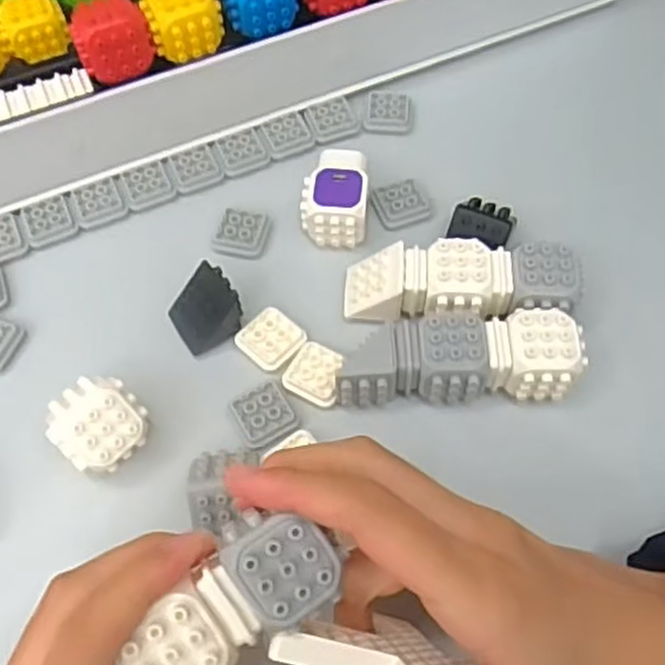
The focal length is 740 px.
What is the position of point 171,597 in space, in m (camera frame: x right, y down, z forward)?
(-0.047, 0.077, 0.214)

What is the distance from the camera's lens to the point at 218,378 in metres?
0.356

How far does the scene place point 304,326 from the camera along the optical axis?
37.1 centimetres

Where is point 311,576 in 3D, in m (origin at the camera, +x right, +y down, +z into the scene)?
(-0.006, 0.073, 0.220)

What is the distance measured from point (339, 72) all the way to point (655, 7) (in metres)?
0.216

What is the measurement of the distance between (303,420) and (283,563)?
12.6cm

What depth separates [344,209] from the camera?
0.371 meters

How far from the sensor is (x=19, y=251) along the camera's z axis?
0.394 meters

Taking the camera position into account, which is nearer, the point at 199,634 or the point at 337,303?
the point at 199,634

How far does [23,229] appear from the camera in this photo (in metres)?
0.396

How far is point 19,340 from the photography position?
1.207 feet

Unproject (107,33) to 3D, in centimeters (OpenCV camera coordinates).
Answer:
(-10.9, -14.5, 36.0)

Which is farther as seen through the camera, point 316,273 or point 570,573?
point 316,273

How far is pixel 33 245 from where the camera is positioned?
39.5cm

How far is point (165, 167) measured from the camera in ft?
1.350

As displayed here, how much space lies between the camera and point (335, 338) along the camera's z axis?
36.5 cm

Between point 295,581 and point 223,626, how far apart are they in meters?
0.025

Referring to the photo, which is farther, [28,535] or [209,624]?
[28,535]

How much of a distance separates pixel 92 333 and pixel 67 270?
42 mm

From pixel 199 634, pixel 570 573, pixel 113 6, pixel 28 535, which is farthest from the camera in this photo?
pixel 113 6

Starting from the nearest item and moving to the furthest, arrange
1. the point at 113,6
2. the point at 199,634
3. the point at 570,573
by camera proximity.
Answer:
the point at 199,634 → the point at 570,573 → the point at 113,6

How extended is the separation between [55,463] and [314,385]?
0.124 m

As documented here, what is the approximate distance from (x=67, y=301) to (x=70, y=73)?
121 millimetres
